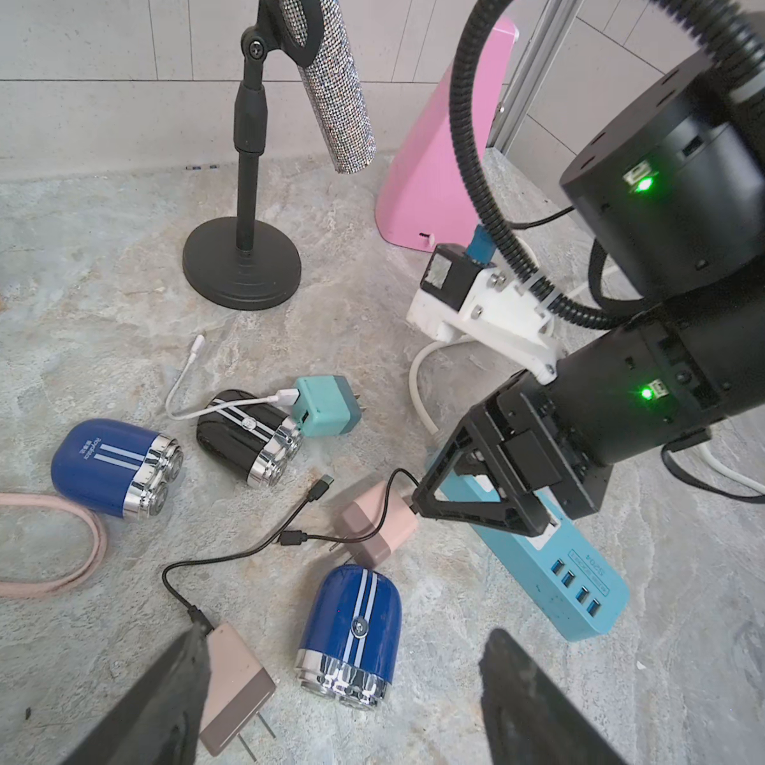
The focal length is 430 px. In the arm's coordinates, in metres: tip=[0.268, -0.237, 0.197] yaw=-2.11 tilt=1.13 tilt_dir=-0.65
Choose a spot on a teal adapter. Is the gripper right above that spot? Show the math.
Teal adapter: at (327, 412)
Going straight down, the gripper lands at: (269, 706)
Gap right in the picture ≈ 0.023 m
Gap up in the picture ≈ 0.174 m
Picture right, in the arm's axes = (cos(yaw), sin(yaw)) = (cos(-2.11), sin(-2.11)) = (-0.513, -0.858)
Picture up, in the arm's axes = (-sin(yaw), cos(yaw)) = (0.858, -0.513)
Move = gap right × picture right + gap up × picture up = 0.023 × (-0.513, -0.858) + 0.174 × (0.858, -0.513) = (0.137, -0.109) m
Target = tip + move = (0.268, -0.237) + (0.137, -0.109) = (0.405, -0.346) m
Length of the move = √(0.137² + (-0.109)²) = 0.175 m
Lined up (within 0.02 m)? 0.175 ≥ 0.02, so no
